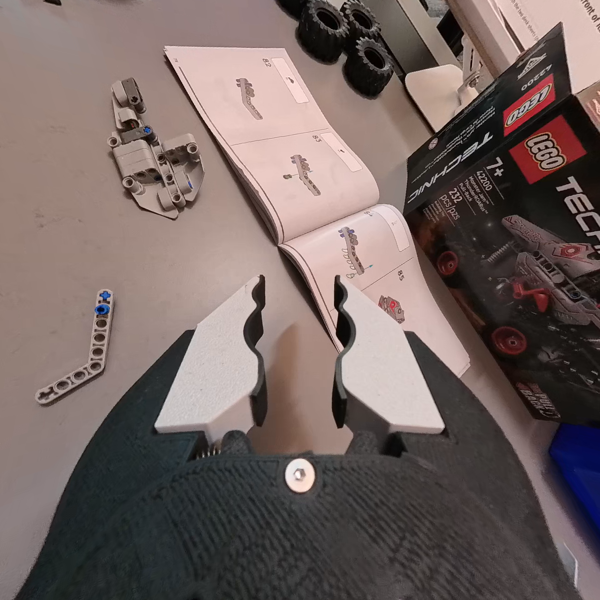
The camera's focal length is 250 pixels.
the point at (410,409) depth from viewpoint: 2.6 inches.
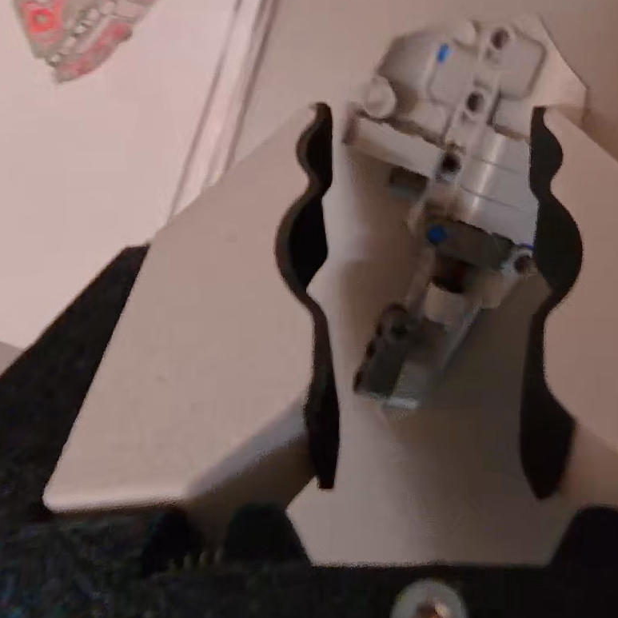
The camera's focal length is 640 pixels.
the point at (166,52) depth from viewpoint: 6.5 inches.
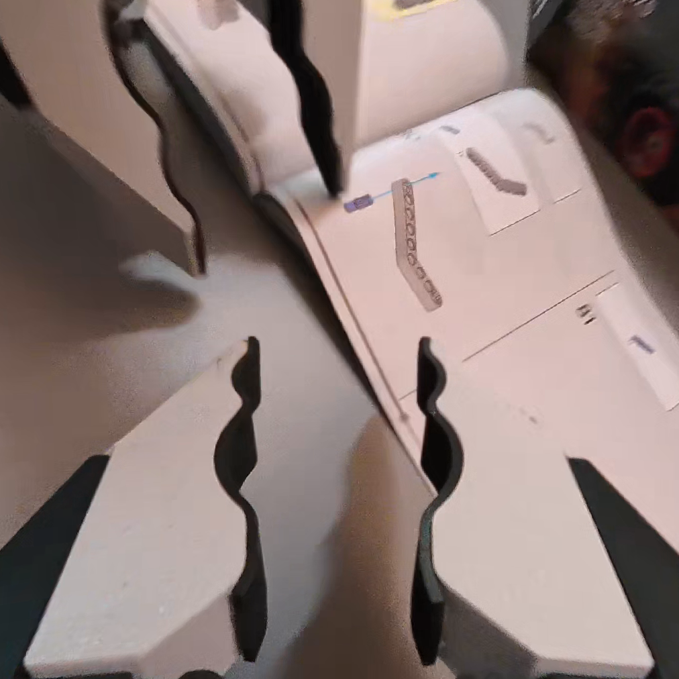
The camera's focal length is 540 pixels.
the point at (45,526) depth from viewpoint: 3.0 inches.
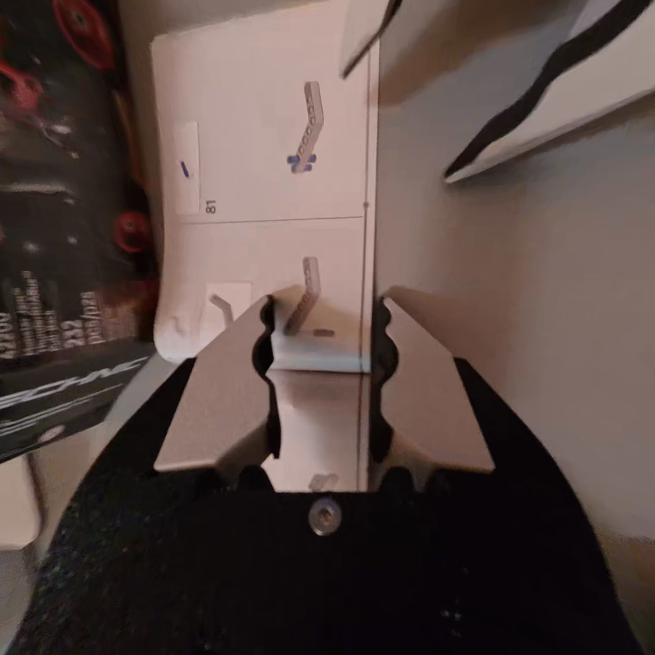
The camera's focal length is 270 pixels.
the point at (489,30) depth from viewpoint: 5.0 inches.
